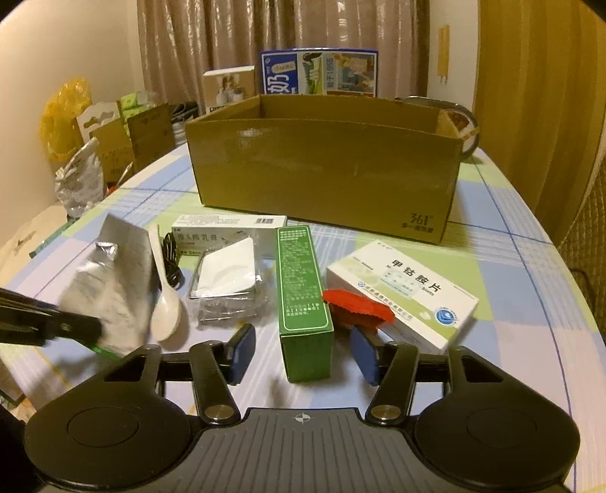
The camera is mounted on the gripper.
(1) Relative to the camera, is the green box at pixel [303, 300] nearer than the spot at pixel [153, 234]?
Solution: yes
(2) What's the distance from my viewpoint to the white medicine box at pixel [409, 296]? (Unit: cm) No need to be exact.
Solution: 21 centimeters
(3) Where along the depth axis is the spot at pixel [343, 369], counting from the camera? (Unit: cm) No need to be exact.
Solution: 19 centimeters
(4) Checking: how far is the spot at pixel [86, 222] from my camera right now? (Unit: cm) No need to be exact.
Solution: 38 centimeters
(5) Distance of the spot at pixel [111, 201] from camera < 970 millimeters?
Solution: yes
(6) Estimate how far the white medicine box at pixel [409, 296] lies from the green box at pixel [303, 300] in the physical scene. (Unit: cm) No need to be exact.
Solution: 9 centimeters
